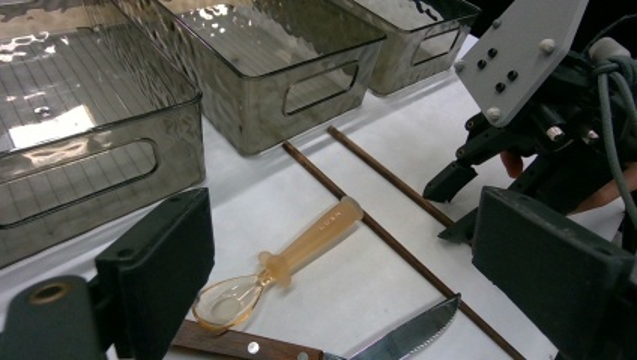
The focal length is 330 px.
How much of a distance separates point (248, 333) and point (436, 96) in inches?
12.86

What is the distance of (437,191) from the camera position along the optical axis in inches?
10.31

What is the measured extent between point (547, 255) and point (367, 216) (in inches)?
7.06

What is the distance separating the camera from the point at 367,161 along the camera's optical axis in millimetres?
290

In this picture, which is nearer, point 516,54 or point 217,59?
point 516,54

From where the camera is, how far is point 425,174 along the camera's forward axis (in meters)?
0.29

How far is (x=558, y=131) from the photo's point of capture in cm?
16.5

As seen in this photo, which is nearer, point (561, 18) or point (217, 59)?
point (561, 18)

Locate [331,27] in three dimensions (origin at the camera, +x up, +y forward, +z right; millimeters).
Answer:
(156, 332, 13)

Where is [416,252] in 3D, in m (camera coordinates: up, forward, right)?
(-0.053, 0.237, 0.072)

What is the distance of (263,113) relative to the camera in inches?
9.53

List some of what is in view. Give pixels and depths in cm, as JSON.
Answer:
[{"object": "small amber spoon", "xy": [301, 248], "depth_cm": 21.7}]

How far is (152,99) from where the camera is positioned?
27.5cm

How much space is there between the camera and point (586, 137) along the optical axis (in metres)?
0.17

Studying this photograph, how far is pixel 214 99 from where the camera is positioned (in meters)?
0.26

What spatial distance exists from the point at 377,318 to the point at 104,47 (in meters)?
0.36

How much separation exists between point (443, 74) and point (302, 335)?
1.214 ft

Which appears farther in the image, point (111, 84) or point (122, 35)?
point (111, 84)
